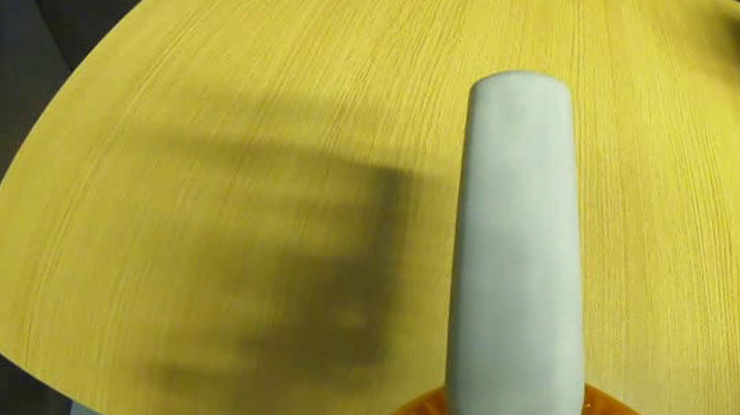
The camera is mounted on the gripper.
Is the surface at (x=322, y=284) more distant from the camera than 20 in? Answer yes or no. No.
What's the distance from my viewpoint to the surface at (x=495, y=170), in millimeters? Around 128 mm.
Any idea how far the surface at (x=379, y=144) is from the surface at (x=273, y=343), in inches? Around 5.9 in.
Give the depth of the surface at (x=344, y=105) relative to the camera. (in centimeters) Around 29.2 cm.
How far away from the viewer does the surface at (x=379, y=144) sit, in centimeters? Around 28.0 cm.
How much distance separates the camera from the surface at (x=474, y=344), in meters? Around 0.107 m.
